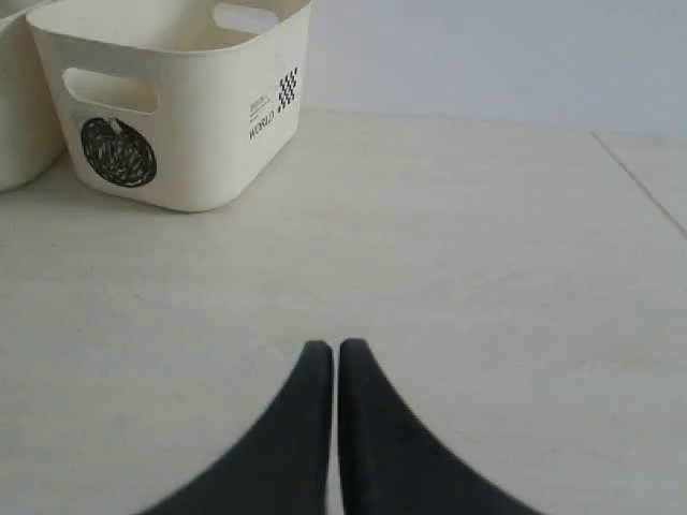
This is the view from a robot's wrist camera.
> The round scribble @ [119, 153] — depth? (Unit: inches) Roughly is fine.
17 in
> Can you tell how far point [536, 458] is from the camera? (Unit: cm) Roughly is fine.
30 cm
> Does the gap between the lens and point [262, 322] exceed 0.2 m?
yes
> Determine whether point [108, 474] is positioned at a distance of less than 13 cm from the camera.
no
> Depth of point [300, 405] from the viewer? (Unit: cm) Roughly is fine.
9 cm
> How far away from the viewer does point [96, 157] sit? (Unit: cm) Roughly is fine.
44 cm
